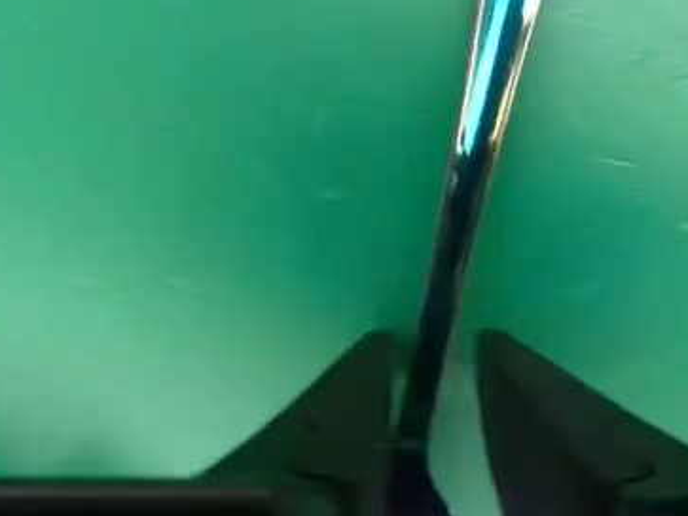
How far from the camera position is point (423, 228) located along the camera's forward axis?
9.7cm

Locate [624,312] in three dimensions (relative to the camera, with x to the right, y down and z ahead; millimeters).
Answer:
(46, 9, 99)

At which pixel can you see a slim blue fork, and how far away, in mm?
(476,118), 85 mm

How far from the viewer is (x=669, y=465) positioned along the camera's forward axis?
6.0 centimetres

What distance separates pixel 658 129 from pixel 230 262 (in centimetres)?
7.3

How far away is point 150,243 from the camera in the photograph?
0.111 metres

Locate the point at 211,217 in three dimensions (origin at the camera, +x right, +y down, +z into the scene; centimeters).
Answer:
(-2.3, -0.7, 10.7)

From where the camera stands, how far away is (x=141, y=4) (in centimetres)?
9.8

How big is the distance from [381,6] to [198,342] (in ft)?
0.220

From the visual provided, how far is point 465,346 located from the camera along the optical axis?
10.1cm

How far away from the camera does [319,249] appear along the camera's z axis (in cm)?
10.5

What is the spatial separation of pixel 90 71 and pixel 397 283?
62 mm

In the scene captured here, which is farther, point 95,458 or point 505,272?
point 95,458

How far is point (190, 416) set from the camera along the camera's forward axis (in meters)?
0.121

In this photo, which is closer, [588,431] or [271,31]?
[588,431]

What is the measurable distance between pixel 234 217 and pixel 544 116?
0.175 ft

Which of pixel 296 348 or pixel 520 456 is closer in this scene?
pixel 520 456

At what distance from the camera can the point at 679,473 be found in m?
0.058
